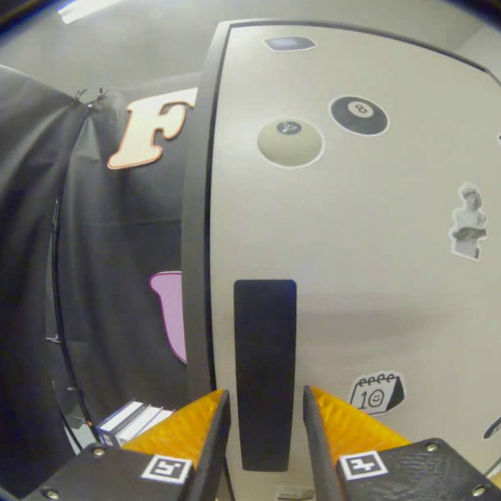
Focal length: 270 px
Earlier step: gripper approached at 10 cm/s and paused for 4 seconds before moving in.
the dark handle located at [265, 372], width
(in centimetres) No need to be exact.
3 cm.
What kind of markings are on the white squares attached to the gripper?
Black-and-white blocky code patterns
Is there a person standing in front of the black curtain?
No, nobody is standing in front of the curtain.
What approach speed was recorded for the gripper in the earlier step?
10 cm/s
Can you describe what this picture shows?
A gripper with orange-lined fingers is positioned at a dark vertical handle on a pale, sticker-decorated door, with black curtains and large decorative letters to the left.
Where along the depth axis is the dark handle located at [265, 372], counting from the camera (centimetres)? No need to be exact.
15 cm.
